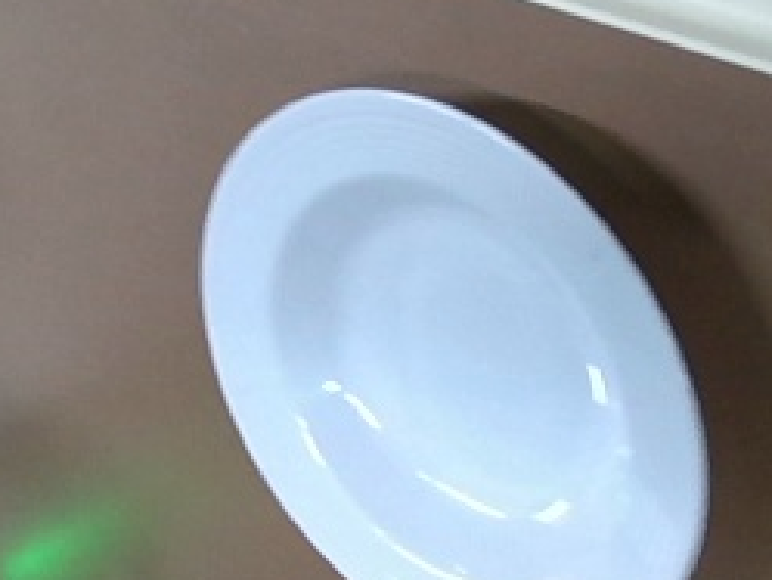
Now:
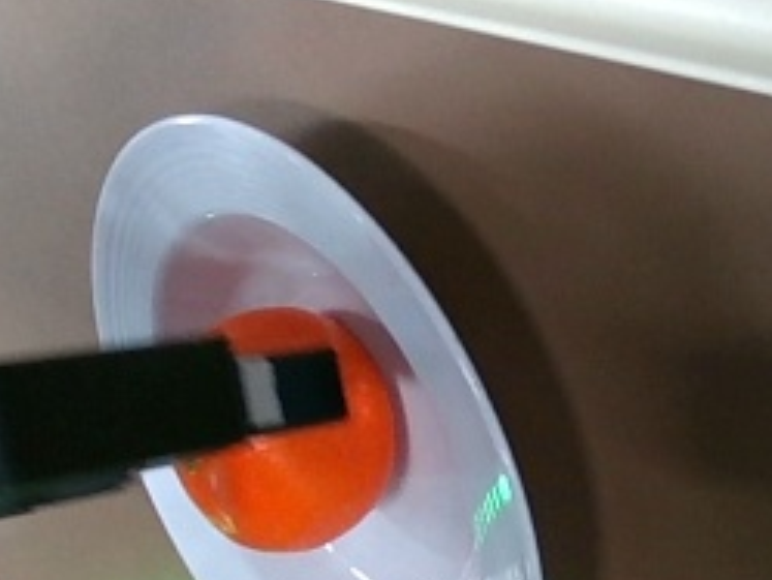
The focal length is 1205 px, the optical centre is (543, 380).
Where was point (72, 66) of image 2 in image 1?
[164, 10]
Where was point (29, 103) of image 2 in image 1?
[94, 37]
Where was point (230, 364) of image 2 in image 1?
moved
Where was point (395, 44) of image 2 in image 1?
[581, 43]
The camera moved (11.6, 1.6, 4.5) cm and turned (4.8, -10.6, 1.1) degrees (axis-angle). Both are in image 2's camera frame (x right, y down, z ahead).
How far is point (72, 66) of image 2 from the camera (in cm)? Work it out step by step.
Match in image 1: (164, 10)
Lens distortion: small
Without the rotation = (164, 10) rotated by (-4.8, 10.6, -1.1) degrees = (398, 135)
Disparity in x = 398 - 72 = 326 px
Pixels from centre = 398 - 543 = -145 px
Depth = (focal length · move right - pixels from centre · move ahead) / disparity = (1205 · 11.6 - (-145) · 4.5) / 326 = (13978 - (-652.5)) / 326 = 14630.5 / 326 = 44.9 cm
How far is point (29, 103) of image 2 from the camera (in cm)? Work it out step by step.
Match in image 1: (94, 37)
Lens distortion: small
Without the rotation = (94, 37) rotated by (-4.8, 10.6, -1.1) degrees = (335, 164)
Disparity in x = 335 - 29 = 306 px
Pixels from centre = 335 - 543 = -208 px
Depth = (focal length · move right - pixels from centre · move ahead) / disparity = (1205 · 11.6 - (-208) · 4.5) / 306 = (13978 - (-936)) / 306 = 14914 / 306 = 48.7 cm
